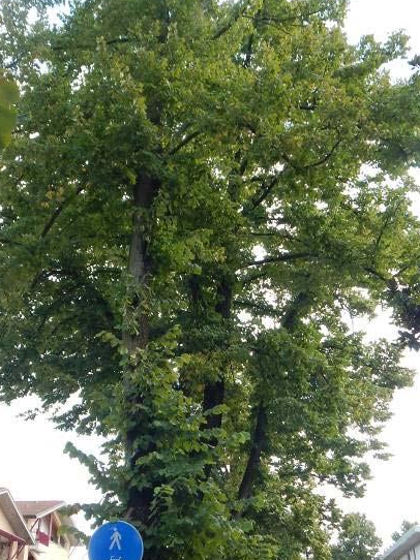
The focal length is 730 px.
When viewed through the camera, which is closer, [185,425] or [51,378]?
[185,425]

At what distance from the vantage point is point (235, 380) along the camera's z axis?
49.9ft

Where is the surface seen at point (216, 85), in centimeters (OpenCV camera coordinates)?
(9, -281, 1054)

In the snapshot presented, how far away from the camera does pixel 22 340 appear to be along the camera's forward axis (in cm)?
1276

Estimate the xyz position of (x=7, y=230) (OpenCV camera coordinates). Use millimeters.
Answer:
(-3100, -752, 11008)

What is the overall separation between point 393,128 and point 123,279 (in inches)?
181

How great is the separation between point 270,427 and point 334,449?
10.0 ft

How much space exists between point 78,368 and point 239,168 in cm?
453

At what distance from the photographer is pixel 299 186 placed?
1153 cm

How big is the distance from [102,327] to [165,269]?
205 cm

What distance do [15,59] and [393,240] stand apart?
6.75 metres

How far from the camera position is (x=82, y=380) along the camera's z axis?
1284 cm

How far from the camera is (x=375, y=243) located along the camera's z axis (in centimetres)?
1224

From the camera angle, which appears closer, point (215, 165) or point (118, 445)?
point (118, 445)

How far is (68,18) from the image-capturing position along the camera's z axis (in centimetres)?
1216

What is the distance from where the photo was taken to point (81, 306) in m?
12.6

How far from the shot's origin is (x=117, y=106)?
33.5 ft

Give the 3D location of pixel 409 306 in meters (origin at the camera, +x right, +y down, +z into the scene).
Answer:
(2.03, 0.27, 7.51)

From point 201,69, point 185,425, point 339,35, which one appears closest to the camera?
point 185,425

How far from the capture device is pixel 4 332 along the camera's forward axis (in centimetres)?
1254

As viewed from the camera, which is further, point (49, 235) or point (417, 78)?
point (49, 235)

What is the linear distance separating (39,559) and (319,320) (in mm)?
44639

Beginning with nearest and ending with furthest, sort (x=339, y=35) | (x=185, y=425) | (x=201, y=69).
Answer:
(x=185, y=425), (x=201, y=69), (x=339, y=35)
